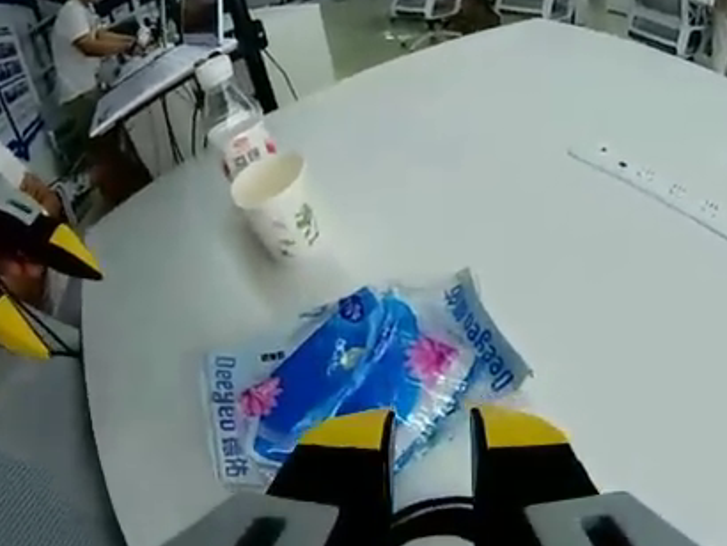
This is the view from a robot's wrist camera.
**Question:** Which one's nearer, the surface at <445, 316> or the surface at <281, 452>? Reply in plain English.
**Answer:** In the depth comparison of the surface at <445, 316> and the surface at <281, 452>, the closer one is the surface at <281, 452>.

**Question:** Between the wipes pack at <343, 369> and the cup at <277, 204>, which is at greater depth? Reply in plain English.
**Answer:** Between the wipes pack at <343, 369> and the cup at <277, 204>, the greater distance from the camera belongs to the cup.

**Question:** How much is the distance from the wipes pack at <343, 369> to the power strip at <688, 210>? Reply in plain English.
**Answer:** Straight-line distance, the wipes pack at <343, 369> to the power strip at <688, 210>: 35.0 centimeters.

**Question:** How far does the packet at <479, 334> lie from the point of view of this shot? Reply in plain English.
**Answer:** In this image, the depth of the packet at <479, 334> is roughly 22.1 centimeters.

